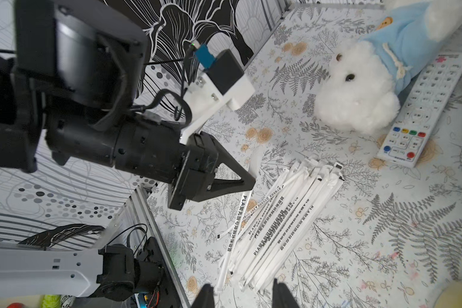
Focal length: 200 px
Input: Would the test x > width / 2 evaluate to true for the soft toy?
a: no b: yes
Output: b
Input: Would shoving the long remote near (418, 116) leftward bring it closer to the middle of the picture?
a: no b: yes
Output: b
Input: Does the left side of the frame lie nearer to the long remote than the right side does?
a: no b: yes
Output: a
